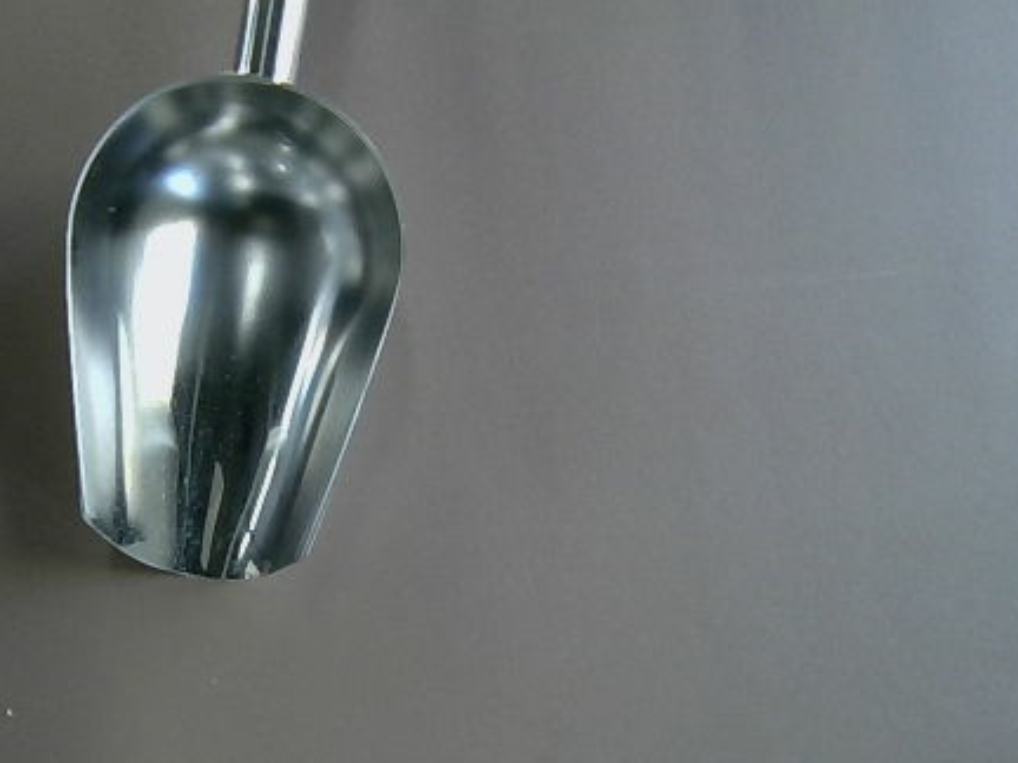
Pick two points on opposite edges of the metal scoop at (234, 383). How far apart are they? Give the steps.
True span ≈ 14.8 cm
Endpoints: (234, 71), (234, 578)
Span in pixels = 578 - 71 = 507 px
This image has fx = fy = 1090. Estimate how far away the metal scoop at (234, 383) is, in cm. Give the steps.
Distance from the camera = focal length × true span / span in pixels = 1090 × 14.8 / 507 = 31.8 cm
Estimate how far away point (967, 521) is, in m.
0.365
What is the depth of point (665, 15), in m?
0.367
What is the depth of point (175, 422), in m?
0.332
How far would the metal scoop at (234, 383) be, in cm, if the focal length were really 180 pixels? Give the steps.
Distance from the camera = focal length × true span / span in pixels = 180 × 14.8 / 507 = 5.3 cm
